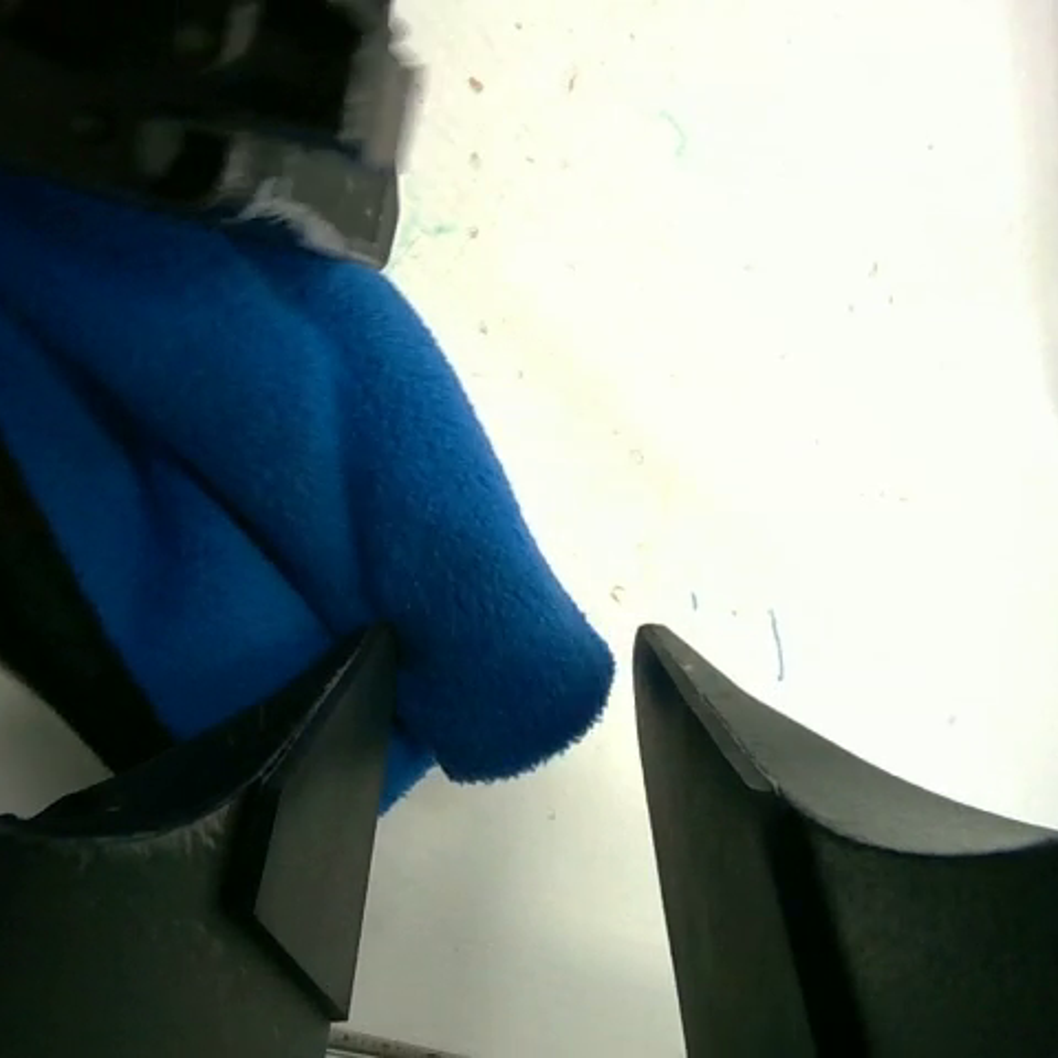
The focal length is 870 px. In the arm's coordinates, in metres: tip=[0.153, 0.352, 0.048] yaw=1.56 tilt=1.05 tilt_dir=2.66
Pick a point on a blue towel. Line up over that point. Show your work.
Blue towel: pixel (245, 439)
Going straight down, the gripper lands at: (512, 647)
Offset right in the image ≈ -0.043 m
Offset up in the image ≈ 0.034 m
Image right, in the arm's axes = (cos(yaw), sin(yaw)) = (cos(1.56), sin(1.56)) = (0.011, 1.000)
Image up, in the arm's axes = (-sin(yaw), cos(yaw)) = (-1.000, 0.011)
Move = offset right * image right + offset up * image up = -0.043 * (0.011, 1.000) + 0.034 * (-1.000, 0.011) = (-0.034, -0.043) m
Goal = tip + move = (0.153, 0.352) + (-0.034, -0.043) = (0.119, 0.309) m
Length of the move = sqrt((-0.034)^2 + (-0.043)^2) = 0.055 m
Lined up before moving (within 0.02 m)? 0.055 >= 0.02, so no
